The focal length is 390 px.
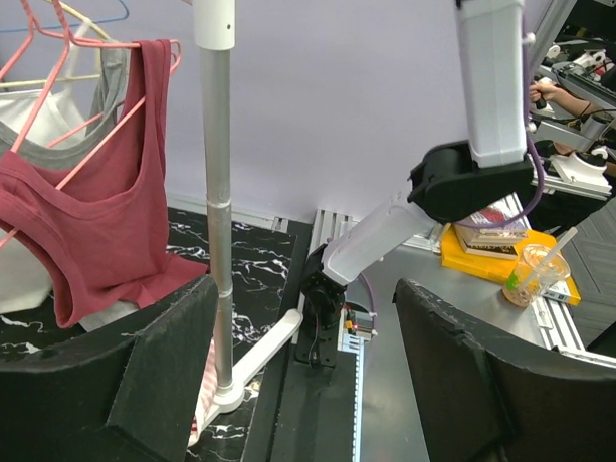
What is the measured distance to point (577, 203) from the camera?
4.552ft

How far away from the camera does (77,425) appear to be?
0.198ft

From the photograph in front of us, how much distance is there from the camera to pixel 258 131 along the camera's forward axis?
2.792 ft

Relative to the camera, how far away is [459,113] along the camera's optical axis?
0.77m

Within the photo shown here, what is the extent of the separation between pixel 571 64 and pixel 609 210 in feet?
8.57

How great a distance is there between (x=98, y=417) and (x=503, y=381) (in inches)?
2.77

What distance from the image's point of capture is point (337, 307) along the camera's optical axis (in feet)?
2.14

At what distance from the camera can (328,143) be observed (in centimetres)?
85.3

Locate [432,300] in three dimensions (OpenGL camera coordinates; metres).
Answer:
(0.037, -0.021, -0.116)

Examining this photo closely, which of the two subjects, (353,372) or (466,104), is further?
(353,372)

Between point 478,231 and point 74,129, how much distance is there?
0.80 meters

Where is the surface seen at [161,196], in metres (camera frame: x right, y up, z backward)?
(-0.224, 0.053, -0.601)

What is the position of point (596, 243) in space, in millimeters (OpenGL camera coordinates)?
(1868, -81, -2483)

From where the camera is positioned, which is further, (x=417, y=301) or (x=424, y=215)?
(x=424, y=215)

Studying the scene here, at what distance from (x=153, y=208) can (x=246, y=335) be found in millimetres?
270

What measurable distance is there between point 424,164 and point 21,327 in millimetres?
669

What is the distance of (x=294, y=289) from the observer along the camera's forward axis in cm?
78.1

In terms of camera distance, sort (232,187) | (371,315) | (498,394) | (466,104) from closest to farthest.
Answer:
(498,394) < (466,104) < (371,315) < (232,187)

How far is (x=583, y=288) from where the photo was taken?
214.5 cm

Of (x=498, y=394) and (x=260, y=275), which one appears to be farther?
(x=260, y=275)

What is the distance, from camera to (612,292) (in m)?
2.16

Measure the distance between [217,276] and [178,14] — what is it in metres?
0.56

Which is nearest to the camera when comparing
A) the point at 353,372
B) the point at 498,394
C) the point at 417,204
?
the point at 498,394
